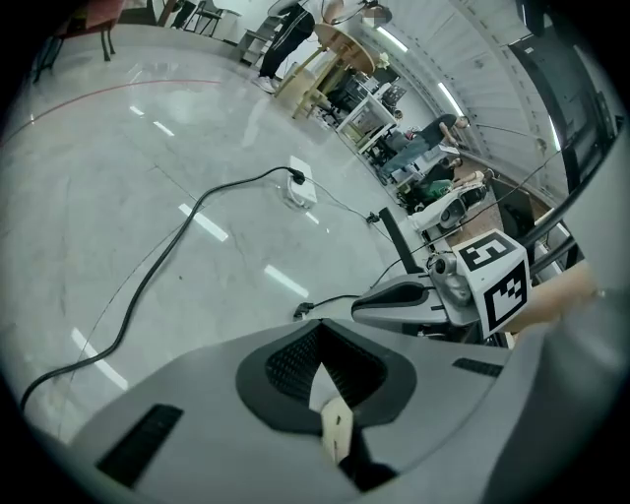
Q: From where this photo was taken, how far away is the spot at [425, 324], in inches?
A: About 4.5 in
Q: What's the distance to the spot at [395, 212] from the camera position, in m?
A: About 1.553 m
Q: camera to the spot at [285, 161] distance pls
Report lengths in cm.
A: About 50.2 cm
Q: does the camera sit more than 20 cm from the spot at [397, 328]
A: No
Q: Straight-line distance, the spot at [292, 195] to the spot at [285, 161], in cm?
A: About 22.4 cm
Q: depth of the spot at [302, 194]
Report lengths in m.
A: About 0.409 m
